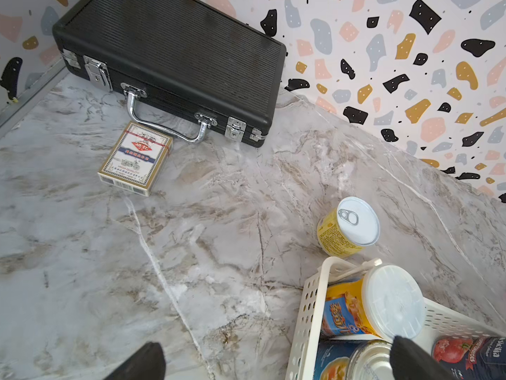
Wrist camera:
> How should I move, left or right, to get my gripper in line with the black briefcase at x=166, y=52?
Left, that's it.
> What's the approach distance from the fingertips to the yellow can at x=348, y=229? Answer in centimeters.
23.4 cm ahead.
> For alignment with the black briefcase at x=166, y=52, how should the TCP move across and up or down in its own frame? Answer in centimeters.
You'd move 16.2 cm left and 13.4 cm up.
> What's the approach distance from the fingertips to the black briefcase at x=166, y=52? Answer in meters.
Approx. 0.346 m.
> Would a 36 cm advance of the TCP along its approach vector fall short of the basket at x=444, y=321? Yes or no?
No
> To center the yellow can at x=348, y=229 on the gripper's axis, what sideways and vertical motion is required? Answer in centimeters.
The gripper should go 10.2 cm right and 7.9 cm down.
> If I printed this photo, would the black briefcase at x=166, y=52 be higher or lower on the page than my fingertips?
The black briefcase at x=166, y=52 is higher in the photo.
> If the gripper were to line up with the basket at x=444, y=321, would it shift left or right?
right
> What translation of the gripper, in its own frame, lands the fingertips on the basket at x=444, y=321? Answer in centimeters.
In gripper coordinates, the offset from the fingertips to the basket at x=444, y=321 is 23.9 cm right, 18.9 cm down and 17.7 cm forward.
